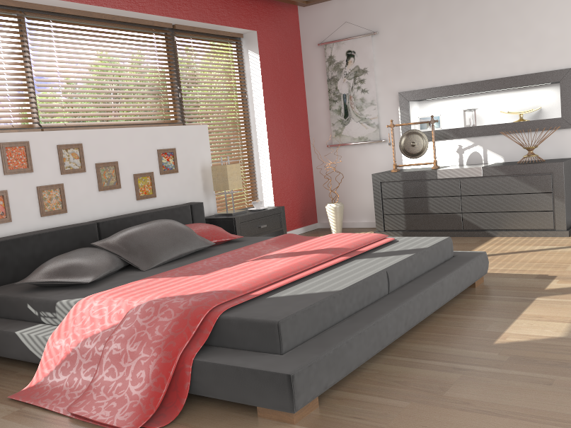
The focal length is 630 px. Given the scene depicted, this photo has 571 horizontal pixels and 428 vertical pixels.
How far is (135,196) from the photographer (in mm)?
4751

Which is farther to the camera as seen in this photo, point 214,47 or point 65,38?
point 214,47

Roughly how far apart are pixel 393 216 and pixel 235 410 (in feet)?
12.8

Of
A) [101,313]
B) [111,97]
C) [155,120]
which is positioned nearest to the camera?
[101,313]

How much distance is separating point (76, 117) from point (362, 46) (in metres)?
3.08

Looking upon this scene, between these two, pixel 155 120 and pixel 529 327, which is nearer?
pixel 529 327

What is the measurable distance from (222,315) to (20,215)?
210cm

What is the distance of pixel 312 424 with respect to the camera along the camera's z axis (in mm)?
2124

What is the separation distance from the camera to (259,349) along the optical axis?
237 cm

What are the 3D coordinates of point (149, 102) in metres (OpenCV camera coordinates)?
(-1.16, -0.94, 5.35)

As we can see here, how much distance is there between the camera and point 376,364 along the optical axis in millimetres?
2632

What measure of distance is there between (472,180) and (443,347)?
299 centimetres

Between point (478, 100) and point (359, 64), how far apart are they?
1248 millimetres

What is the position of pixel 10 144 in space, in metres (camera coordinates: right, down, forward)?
(-1.71, -0.43, 3.91)

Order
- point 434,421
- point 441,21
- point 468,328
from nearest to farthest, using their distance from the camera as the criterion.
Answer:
point 434,421 < point 468,328 < point 441,21

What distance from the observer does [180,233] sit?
4040 millimetres

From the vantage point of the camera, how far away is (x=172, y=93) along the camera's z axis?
5494 mm

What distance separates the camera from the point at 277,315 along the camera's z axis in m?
2.39

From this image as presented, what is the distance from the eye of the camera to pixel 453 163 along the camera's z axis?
611 cm

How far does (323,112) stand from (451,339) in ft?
14.2

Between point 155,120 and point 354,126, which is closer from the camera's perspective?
point 155,120

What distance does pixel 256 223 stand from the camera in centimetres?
526

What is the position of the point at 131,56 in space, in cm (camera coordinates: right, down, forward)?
(-125, -129, 514)
